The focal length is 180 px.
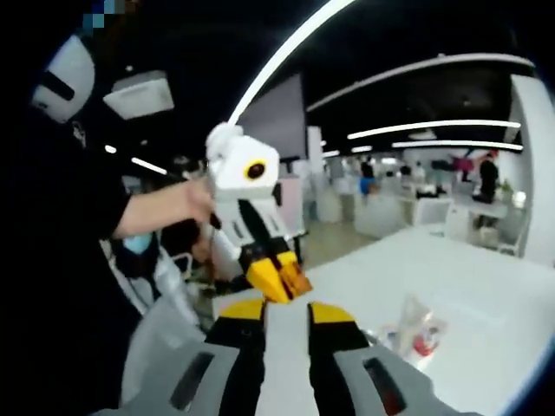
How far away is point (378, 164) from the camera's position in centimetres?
452.0

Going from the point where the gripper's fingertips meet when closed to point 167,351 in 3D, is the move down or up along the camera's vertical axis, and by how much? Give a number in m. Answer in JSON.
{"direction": "down", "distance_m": 0.173}

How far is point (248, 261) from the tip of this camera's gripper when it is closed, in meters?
0.066

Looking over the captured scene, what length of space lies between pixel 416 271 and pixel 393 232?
211.3 centimetres

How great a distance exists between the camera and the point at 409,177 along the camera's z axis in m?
4.072

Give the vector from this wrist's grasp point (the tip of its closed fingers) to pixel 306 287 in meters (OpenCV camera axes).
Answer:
(0.006, 0.012, 0.039)

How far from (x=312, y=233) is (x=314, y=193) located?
121.3 cm

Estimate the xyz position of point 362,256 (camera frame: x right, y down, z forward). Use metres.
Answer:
(0.339, 0.182, 0.779)

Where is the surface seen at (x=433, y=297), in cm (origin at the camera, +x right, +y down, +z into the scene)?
(45.3, 25.3, 40.2)

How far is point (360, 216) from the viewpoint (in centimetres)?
287.3

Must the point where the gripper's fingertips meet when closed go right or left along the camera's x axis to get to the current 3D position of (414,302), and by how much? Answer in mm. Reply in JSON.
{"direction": "right", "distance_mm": 184}

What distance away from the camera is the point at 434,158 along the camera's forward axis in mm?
3439

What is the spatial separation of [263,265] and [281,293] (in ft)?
0.102

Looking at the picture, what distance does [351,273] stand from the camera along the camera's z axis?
65.5cm

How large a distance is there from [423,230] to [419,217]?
149 mm

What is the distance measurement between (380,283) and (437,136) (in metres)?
4.914

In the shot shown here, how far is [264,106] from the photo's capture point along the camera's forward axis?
752 millimetres

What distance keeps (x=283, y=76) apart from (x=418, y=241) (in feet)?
9.836

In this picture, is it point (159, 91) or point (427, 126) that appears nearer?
point (159, 91)

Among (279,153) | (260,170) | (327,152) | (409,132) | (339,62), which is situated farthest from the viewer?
(327,152)

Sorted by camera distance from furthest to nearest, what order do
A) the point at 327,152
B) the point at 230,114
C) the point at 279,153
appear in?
the point at 327,152 > the point at 230,114 > the point at 279,153

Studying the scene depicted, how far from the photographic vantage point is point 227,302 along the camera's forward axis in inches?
21.30

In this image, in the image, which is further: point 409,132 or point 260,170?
point 409,132

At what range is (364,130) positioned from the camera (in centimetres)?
449.1

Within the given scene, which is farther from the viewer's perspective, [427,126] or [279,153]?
[427,126]

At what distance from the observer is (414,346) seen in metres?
0.179

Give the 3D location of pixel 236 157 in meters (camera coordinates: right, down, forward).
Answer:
(-0.053, -0.061, 0.175)
